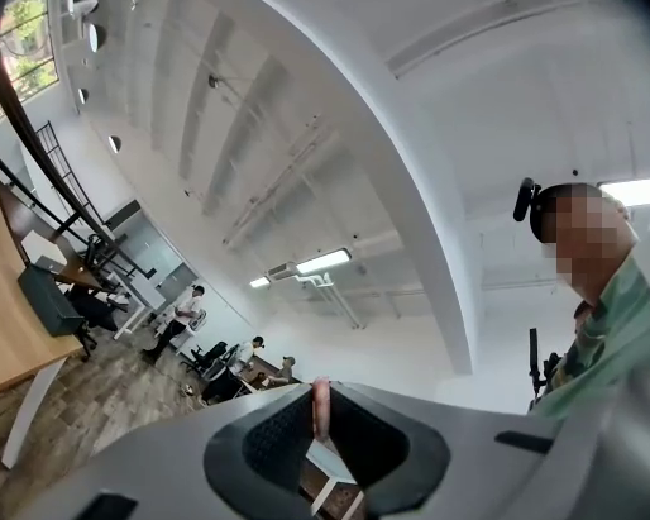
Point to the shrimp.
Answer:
(318, 405)

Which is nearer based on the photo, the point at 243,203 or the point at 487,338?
the point at 487,338

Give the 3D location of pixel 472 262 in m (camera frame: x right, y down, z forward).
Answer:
(1.580, -0.017, 1.795)

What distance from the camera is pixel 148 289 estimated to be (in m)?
2.549

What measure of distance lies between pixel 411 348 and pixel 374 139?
269.2cm

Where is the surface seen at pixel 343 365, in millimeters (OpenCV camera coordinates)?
(334, 1811, 2999)

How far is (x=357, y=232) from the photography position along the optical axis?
9.908 feet

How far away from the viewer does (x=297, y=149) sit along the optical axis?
8.468 ft

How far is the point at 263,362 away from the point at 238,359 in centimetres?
165.0

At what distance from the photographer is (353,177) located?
2529mm

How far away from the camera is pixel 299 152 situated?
2.584 metres

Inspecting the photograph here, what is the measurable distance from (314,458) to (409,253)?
199.8cm

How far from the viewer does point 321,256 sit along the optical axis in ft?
9.644

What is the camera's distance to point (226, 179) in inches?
165.04

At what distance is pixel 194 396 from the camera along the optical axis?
99.24 inches

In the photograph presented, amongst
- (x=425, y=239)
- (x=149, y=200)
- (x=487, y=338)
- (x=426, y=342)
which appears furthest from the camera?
(x=149, y=200)

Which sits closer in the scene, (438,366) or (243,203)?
(438,366)

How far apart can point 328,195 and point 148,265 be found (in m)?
7.064
